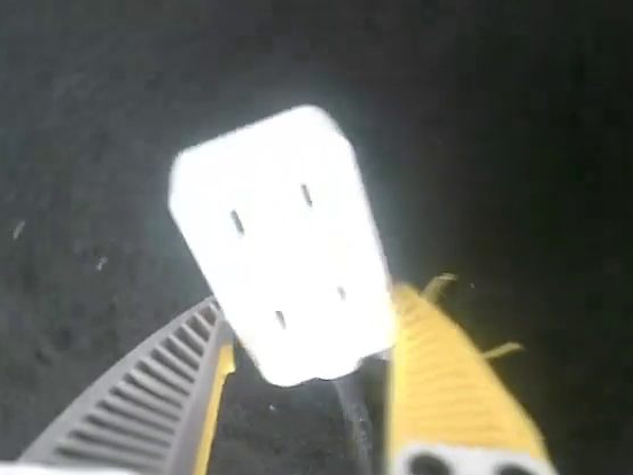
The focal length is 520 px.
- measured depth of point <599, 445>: 0.148 m
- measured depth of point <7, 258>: 0.108 m
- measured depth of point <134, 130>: 0.098 m
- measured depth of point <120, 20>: 0.089 m
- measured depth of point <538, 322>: 0.126 m
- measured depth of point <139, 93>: 0.095 m
